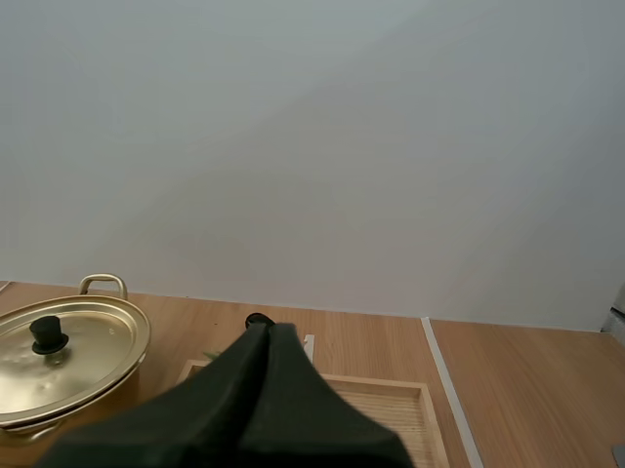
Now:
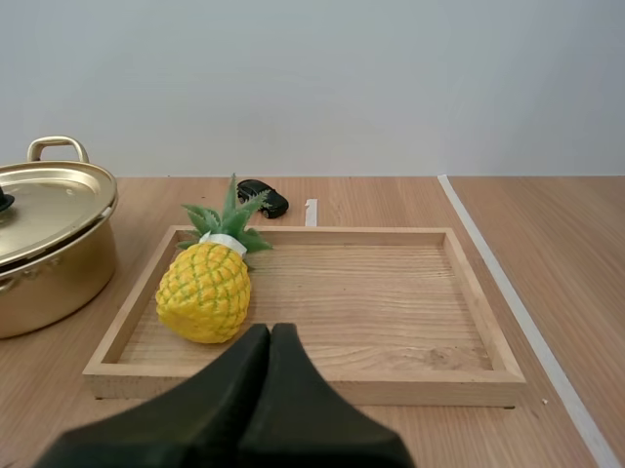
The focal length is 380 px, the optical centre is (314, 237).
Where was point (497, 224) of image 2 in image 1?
[468, 376]
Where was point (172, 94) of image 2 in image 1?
[201, 234]
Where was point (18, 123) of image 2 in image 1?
[67, 244]
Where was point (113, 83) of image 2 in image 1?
[154, 222]
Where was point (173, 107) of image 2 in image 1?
[200, 245]
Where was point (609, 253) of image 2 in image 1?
[563, 417]
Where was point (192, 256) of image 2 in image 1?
hidden
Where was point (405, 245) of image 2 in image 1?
[386, 395]
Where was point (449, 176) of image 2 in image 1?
[431, 319]
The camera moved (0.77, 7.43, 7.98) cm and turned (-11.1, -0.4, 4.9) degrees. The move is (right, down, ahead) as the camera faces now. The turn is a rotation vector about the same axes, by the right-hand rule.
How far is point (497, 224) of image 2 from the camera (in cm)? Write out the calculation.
Same point in image 1: (468, 376)
Lens distortion: small
With the camera's turn undone = (468, 376) rotated by (11.1, 0.4, -4.9) degrees = (472, 285)
Shift in y = 285 - 224 = 61 px
Pixels from centre = 285 - 237 = 48 px
Depth = (focal length * move down - pixels from centre * move ahead) / shift = (380 * 7.43 - 48 * 7.98) / 61 = (2823.4 - 383.04) / 61 = 2440.36 / 61 = 40.0 cm
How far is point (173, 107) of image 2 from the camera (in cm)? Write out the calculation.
Same point in image 1: (200, 245)
Lens distortion: small
With the camera's turn undone = (200, 245) rotated by (11.1, 0.4, -4.9) degrees = (199, 181)
Shift in y = 181 - 107 = 74 px
Pixels from centre = 181 - 237 = -56 px
Depth = (focal length * move down - pixels from centre * move ahead) / shift = (380 * 7.43 - (-56) * 7.98) / 74 = (2823.4 - (-446.88)) / 74 = 3270.28 / 74 = 44.2 cm
